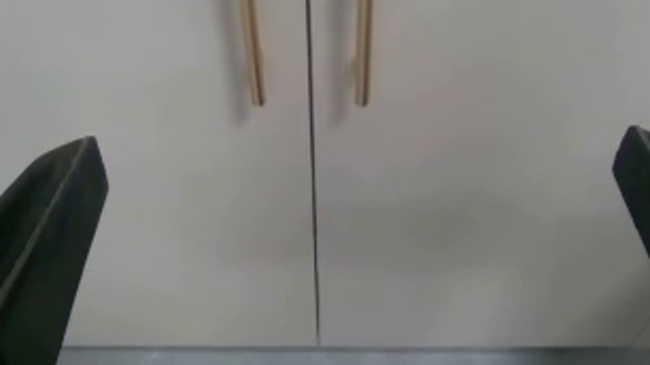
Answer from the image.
Depth comparison between the spot at pixel (x=402, y=119) and the spot at pixel (x=221, y=22): which is farther?
spot at pixel (x=402, y=119)
Depth comparison between the spot at pixel (x=379, y=293) and the spot at pixel (x=345, y=15): which is farther?
spot at pixel (x=379, y=293)
Depth comparison between the spot at pixel (x=536, y=238) and the spot at pixel (x=275, y=158): which is farther?
spot at pixel (x=536, y=238)
